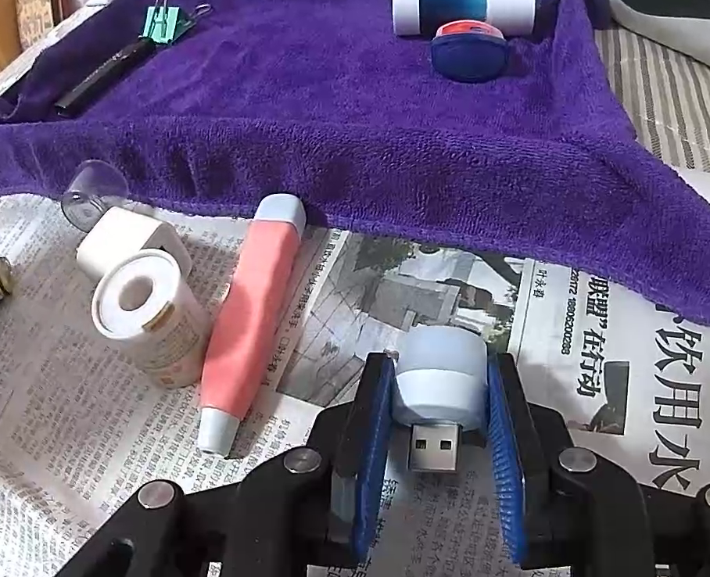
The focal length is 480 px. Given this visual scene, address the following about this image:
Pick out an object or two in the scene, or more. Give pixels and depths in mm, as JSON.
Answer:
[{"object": "white roll", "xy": [149, 310], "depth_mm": 120}, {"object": "pink pen", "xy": [251, 317], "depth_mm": 137}, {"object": "small white USB light", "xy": [436, 380], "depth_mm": 107}]

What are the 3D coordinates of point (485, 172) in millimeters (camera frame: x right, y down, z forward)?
(36, -32, 128)

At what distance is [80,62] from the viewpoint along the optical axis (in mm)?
270

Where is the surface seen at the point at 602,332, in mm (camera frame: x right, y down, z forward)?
(71, 14, 126)

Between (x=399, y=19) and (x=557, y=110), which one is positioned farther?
(x=399, y=19)

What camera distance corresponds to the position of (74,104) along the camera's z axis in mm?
243

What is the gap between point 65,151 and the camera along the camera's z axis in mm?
178

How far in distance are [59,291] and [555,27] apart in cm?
27.3

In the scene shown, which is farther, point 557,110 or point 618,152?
point 557,110

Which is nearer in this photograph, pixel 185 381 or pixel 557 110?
pixel 185 381

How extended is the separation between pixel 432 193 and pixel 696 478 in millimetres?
111

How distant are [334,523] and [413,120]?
0.163 meters

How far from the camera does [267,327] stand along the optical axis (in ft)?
0.452

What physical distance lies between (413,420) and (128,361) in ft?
0.316

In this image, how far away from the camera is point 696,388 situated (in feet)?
0.357

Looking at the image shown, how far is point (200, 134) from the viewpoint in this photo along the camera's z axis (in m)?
0.152

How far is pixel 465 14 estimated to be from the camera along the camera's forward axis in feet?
0.693

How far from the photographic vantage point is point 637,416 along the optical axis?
0.361ft
